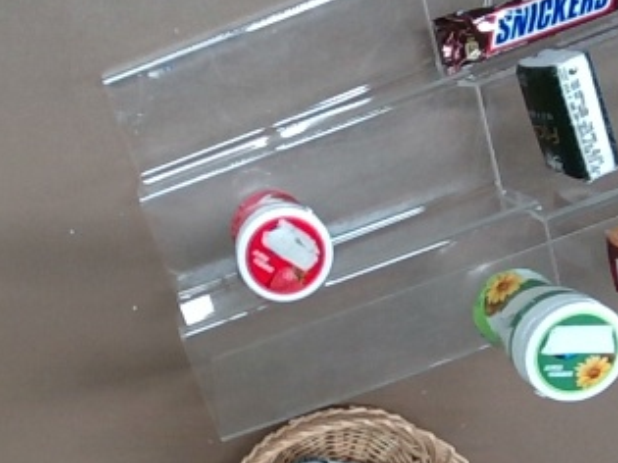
Nearer to camera: the spot at 411,197, or the spot at 458,332? Reply in plain English.
It looks like the spot at 458,332 is nearer.
Nearer to camera: the spot at 318,342, or the spot at 528,322? Reply in plain English.
It looks like the spot at 528,322 is nearer.
Nearer to camera: the spot at 454,59, or the spot at 403,434? Reply in plain English.
It looks like the spot at 454,59 is nearer.
Compute the depth of the spot at 577,405 in camera coordinates. Roughly is fine. Reply in plain English.
Close to 66 cm.
